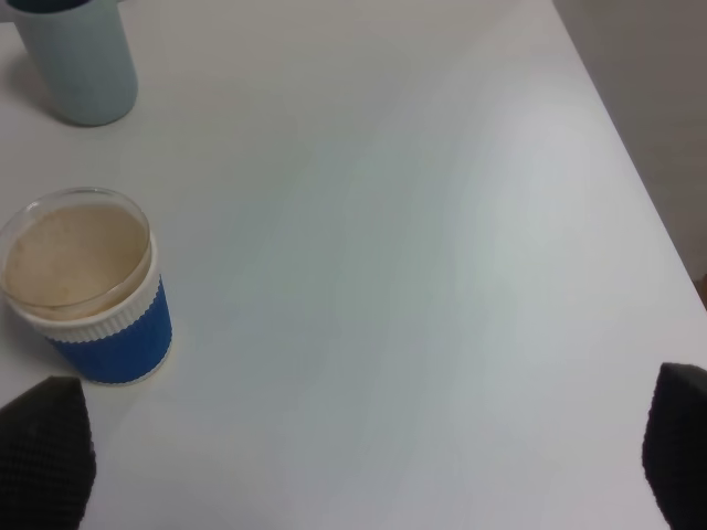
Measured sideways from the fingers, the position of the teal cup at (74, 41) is 6.8 inches to the left.
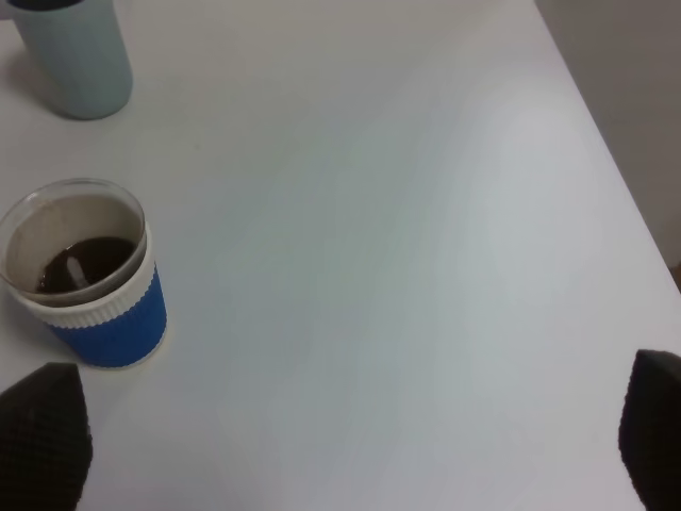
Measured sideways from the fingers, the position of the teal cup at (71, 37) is 6.9 inches to the left.
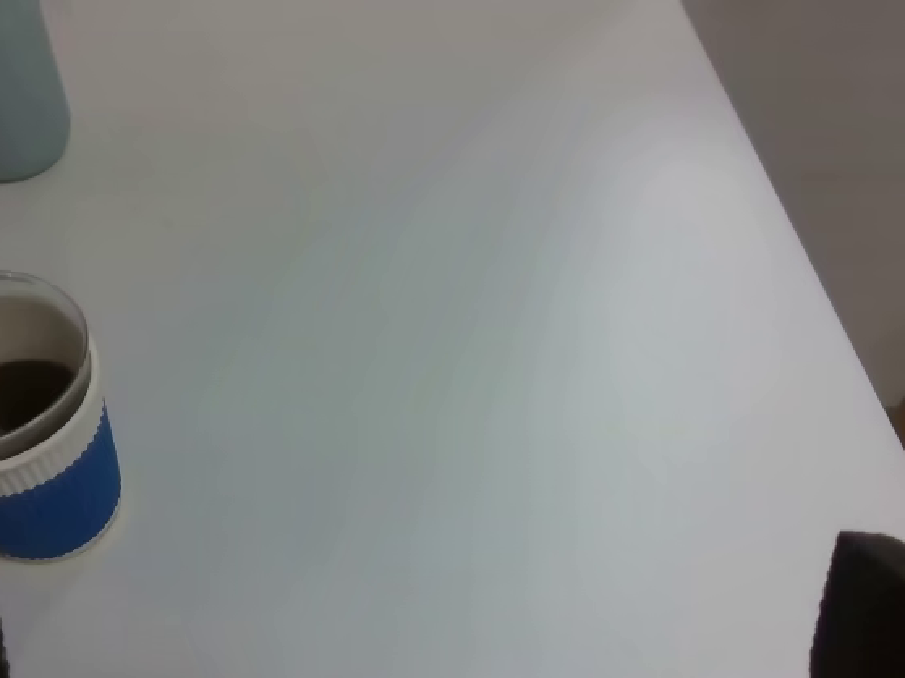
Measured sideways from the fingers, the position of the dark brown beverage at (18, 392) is 4.8 inches to the left.
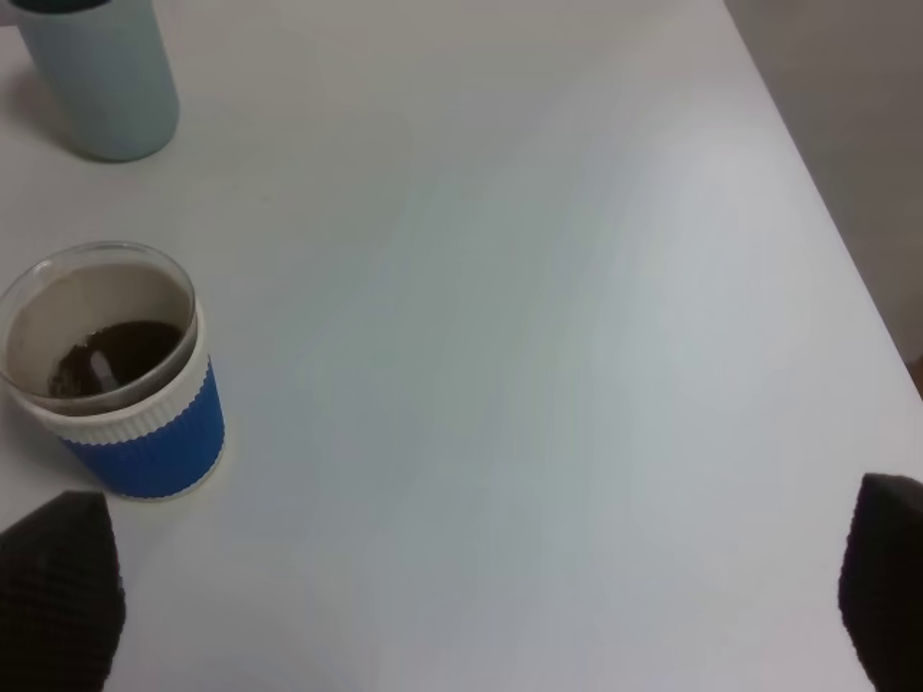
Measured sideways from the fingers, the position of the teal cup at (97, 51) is 6.8 inches to the left.
